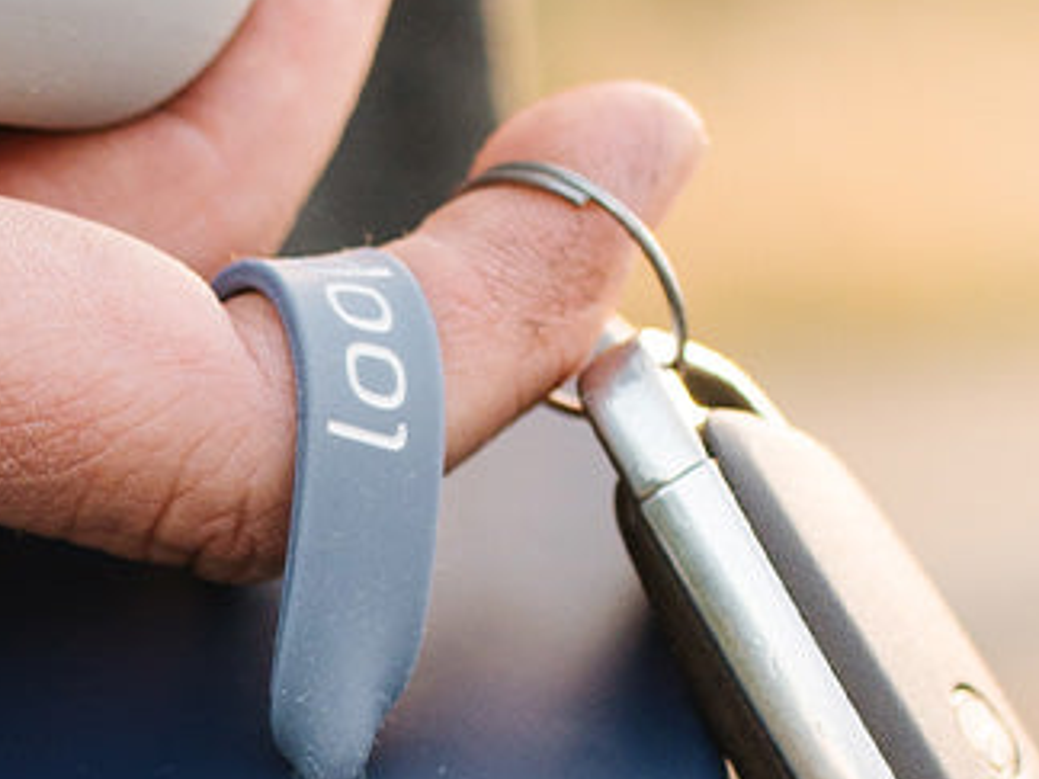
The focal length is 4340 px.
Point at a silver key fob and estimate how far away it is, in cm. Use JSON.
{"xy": [880, 758], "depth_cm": 29.8}
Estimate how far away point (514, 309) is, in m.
0.31
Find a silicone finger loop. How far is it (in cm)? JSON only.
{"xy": [351, 501], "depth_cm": 29.6}
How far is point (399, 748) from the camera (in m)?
0.31
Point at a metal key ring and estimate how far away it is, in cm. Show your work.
Location: (620, 219)
Edge pixels: (524, 158), (691, 351)
Size in the image = sqrt((691 - 524)^2 + (351 - 158)^2) = 255 px
Real size: about 1.8 cm
Depth = focal length * real size / size in the image = 4340 * 1.8 / 255 = 30.6 cm
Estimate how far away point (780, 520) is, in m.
0.31
